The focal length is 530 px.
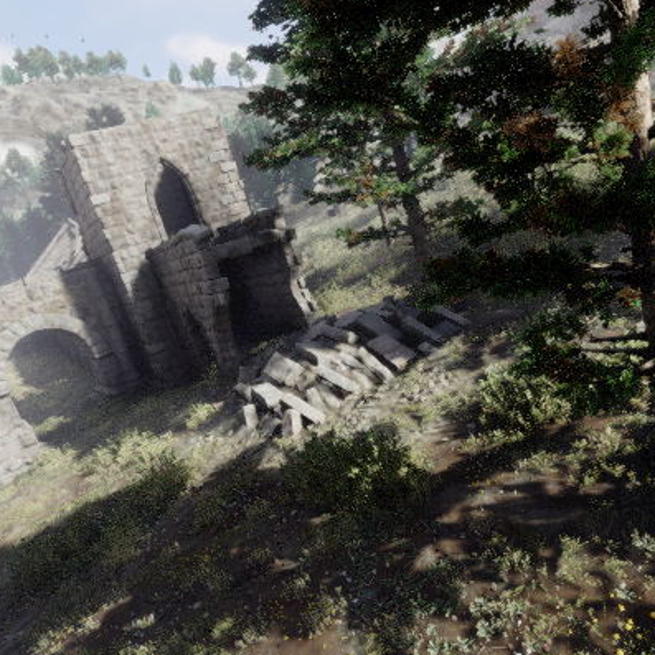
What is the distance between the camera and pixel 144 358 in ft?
72.1

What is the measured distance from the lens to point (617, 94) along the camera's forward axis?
3.18 meters

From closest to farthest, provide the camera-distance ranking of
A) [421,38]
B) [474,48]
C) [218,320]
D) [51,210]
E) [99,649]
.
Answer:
[421,38] → [99,649] → [474,48] → [218,320] → [51,210]

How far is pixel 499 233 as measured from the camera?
5.51 metres

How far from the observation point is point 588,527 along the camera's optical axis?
5.94 meters

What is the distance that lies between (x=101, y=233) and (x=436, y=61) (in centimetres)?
1311

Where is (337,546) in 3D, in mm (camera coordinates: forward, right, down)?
(7128, 124, 3071)

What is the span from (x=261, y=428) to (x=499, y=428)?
5792 millimetres

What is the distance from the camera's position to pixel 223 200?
21779 mm

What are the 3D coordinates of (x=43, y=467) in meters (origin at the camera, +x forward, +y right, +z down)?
(17.01, -9.78, 4.84)

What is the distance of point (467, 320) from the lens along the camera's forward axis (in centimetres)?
1304

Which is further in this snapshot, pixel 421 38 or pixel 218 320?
pixel 218 320

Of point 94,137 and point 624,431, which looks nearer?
point 624,431

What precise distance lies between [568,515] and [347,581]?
278cm

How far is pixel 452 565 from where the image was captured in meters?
6.20

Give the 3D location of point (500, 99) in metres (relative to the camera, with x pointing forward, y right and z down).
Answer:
(6.65, 1.99, -2.62)

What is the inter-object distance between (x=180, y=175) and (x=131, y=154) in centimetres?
198

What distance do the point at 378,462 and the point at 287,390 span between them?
554cm

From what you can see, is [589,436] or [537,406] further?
[537,406]

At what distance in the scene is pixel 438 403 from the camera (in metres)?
10.2

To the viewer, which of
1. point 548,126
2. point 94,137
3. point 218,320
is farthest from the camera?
point 94,137

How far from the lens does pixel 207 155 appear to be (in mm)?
21465

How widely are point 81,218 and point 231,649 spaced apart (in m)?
20.2
